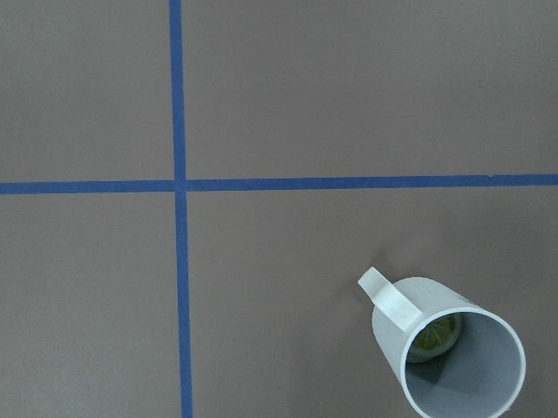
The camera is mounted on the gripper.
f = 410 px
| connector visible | No |
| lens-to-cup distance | 35 cm |
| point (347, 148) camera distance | 35 cm |
